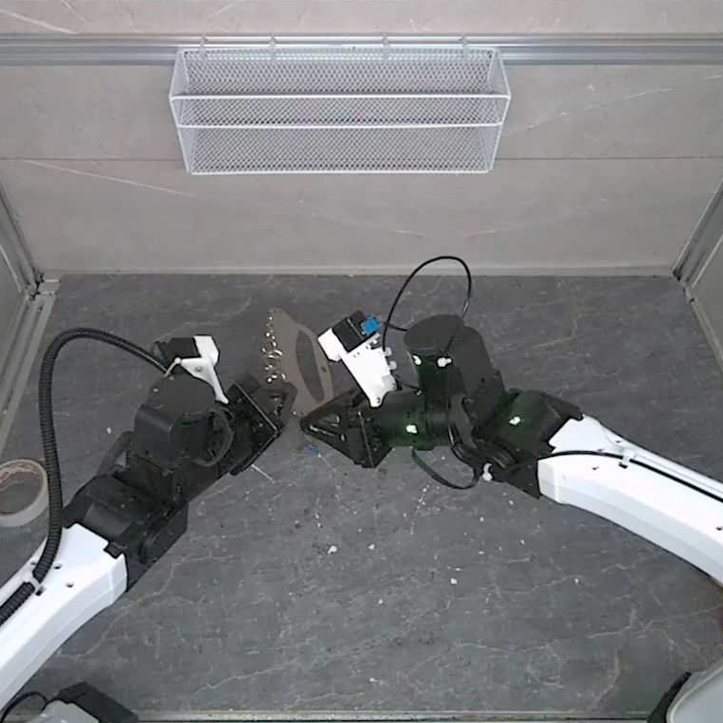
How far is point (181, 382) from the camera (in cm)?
59.8
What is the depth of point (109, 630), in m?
0.849
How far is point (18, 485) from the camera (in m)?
0.972
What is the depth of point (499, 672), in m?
0.818
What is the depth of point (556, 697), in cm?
80.3
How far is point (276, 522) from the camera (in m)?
0.936
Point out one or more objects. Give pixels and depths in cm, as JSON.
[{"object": "white wire mesh basket", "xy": [409, 117], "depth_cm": 89.7}]
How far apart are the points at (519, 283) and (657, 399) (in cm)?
29.7
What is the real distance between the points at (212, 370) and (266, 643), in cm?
36.4
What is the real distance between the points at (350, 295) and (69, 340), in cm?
64.3
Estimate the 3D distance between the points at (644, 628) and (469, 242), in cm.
65.2
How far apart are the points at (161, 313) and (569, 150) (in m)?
0.712
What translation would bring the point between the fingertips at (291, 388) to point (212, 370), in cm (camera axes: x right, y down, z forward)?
-7.8, -2.4, -6.2
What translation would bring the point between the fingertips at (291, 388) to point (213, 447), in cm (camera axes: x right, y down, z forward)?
-6.0, 3.9, -16.2
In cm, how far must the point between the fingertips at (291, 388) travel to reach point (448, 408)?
21.8
